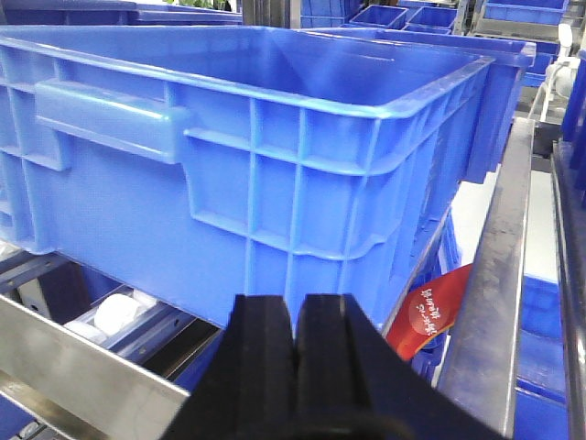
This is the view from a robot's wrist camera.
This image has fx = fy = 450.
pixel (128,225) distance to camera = 29.1 cm
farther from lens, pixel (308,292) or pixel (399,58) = Pixel (399,58)
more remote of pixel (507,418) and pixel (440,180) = Pixel (440,180)
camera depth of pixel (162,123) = 22.7 cm
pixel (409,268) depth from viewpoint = 35.8 cm
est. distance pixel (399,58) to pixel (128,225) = 40.3 cm
